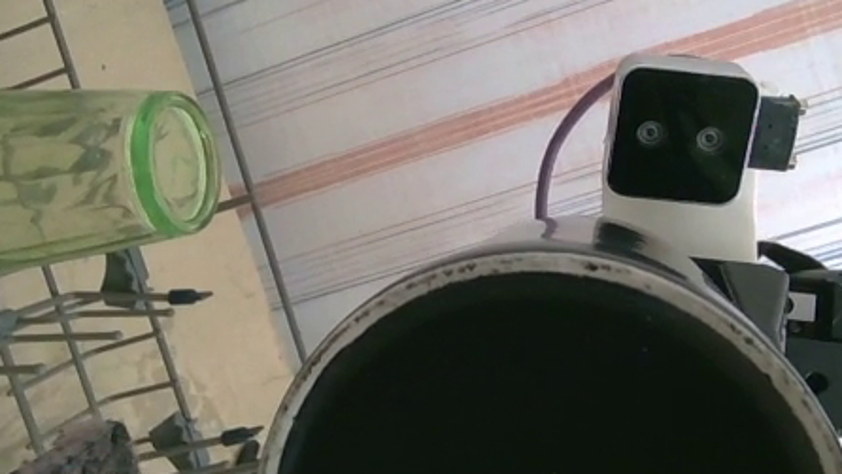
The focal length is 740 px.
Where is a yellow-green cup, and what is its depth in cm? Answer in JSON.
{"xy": [53, 182], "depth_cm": 27.4}
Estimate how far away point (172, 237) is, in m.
0.298
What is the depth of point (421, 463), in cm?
10.3
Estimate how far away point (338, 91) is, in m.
0.744
